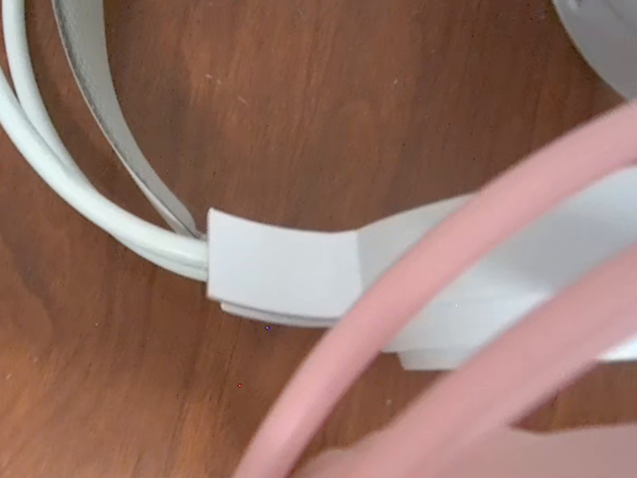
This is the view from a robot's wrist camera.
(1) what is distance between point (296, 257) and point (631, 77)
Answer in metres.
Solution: 0.135m
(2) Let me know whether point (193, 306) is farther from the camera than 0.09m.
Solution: yes
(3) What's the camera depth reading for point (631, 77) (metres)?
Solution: 0.217m
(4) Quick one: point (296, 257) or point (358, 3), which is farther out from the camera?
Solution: point (358, 3)
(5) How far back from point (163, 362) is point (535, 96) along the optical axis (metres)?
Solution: 0.041m
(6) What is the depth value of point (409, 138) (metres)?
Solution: 0.212m
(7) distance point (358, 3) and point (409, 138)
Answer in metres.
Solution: 0.045m
